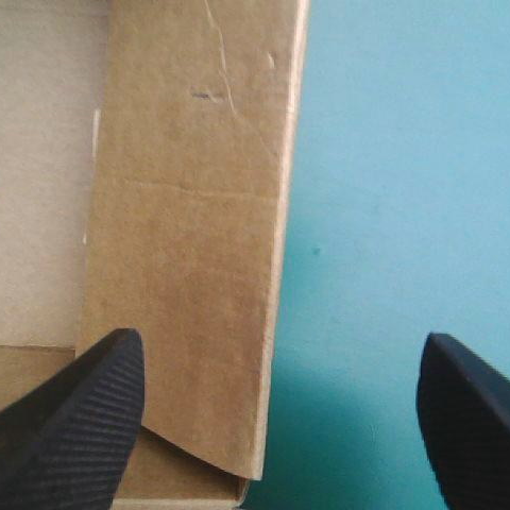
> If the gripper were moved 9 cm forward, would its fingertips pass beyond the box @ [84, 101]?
No
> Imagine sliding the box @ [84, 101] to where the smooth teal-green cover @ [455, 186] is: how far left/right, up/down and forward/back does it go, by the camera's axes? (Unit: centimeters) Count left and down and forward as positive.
(-18.3, 3.9, 1.5)
